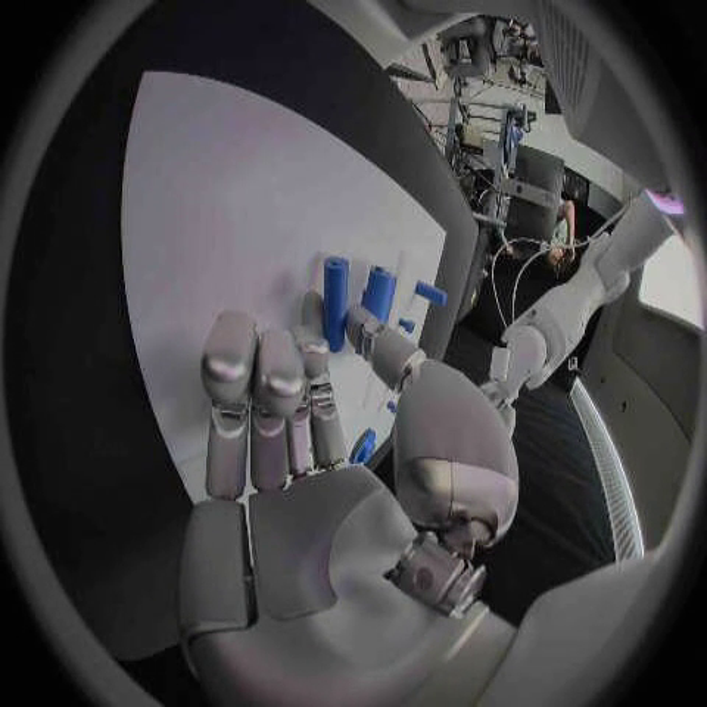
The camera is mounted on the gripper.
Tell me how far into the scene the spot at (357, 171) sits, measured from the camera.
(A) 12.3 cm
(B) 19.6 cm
(A) 12.3 cm
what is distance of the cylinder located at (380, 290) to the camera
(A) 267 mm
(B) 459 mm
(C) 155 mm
(C) 155 mm
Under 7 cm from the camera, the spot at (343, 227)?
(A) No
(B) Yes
(A) No
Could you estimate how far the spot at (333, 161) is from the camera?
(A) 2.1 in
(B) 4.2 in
(B) 4.2 in
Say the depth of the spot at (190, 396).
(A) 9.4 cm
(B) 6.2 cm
(A) 9.4 cm
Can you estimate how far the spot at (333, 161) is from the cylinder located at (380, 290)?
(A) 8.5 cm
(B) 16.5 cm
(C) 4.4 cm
(A) 8.5 cm
